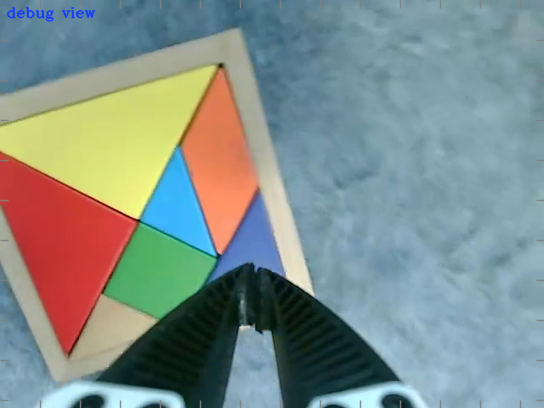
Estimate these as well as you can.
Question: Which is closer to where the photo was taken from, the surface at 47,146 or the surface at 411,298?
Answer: the surface at 47,146

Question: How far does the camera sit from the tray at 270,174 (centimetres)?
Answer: ~15.7 cm

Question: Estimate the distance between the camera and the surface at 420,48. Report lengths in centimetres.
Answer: ~15.9 cm

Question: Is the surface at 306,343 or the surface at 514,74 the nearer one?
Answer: the surface at 306,343

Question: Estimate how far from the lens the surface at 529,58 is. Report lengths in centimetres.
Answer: ~16.3 cm

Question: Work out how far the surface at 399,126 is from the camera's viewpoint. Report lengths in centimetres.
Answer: ~16.5 cm

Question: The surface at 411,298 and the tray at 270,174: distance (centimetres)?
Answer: ~9.0 cm

